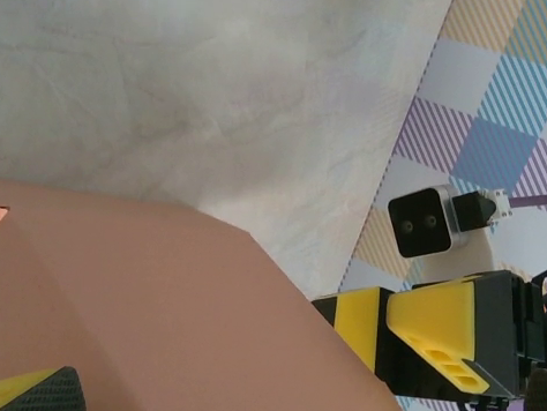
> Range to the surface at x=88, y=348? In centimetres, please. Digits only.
10.6
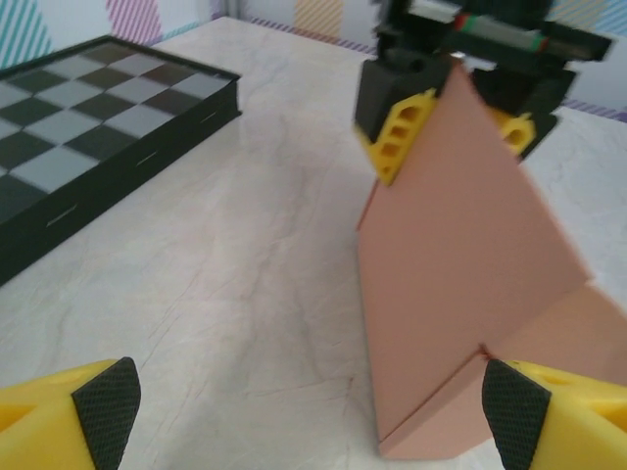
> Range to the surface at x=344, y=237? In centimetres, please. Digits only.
29.4
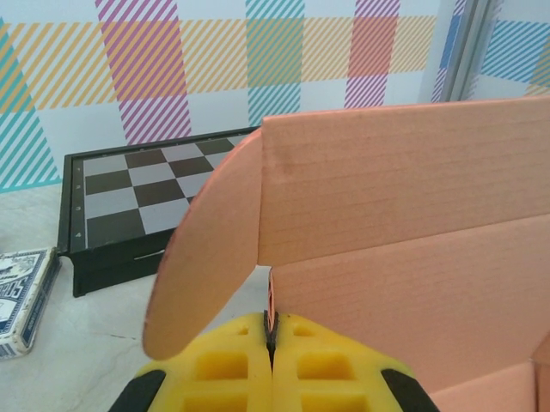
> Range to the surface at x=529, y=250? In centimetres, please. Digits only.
11.9
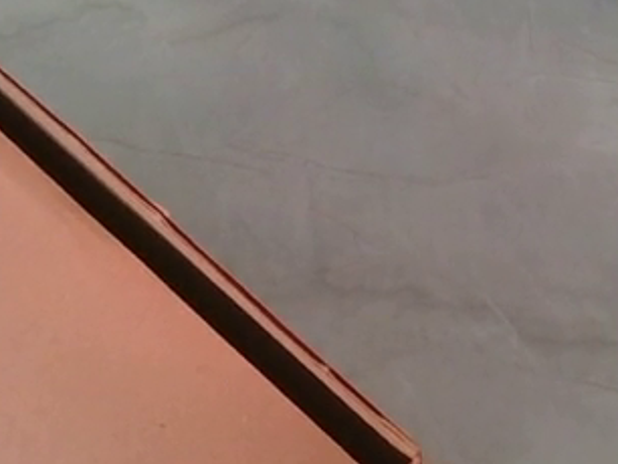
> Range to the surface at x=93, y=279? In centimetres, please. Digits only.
12.3
